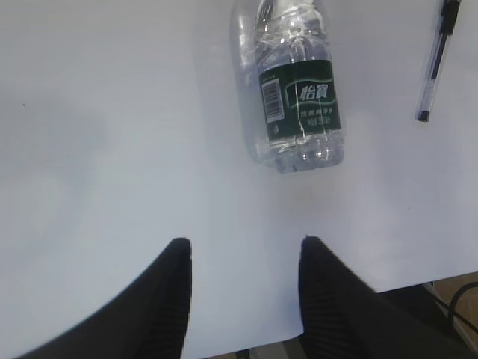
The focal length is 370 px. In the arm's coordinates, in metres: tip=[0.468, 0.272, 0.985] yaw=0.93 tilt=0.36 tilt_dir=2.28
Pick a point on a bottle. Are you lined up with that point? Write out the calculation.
Bottle: pixel (293, 54)
Where the gripper would land: (223, 199)
Error right in the picture ≈ 0.050 m
Error up in the picture ≈ 0.115 m
Picture right, in the arm's axes = (cos(yaw), sin(yaw)) = (cos(0.93), sin(0.93)) = (0.598, 0.802)
Picture up, in the arm's axes = (-sin(yaw), cos(yaw)) = (-0.802, 0.598)
Move = error right × picture right + error up × picture up = 0.050 × (0.598, 0.802) + 0.115 × (-0.802, 0.598) = (-0.062, 0.109) m
Target = tip + move = (0.468, 0.272) + (-0.062, 0.109) = (0.406, 0.381) m
Length of the move = √((-0.062)² + 0.109²) = 0.125 m
Lined up (within 0.02 m)? 0.125 ≥ 0.02, so no
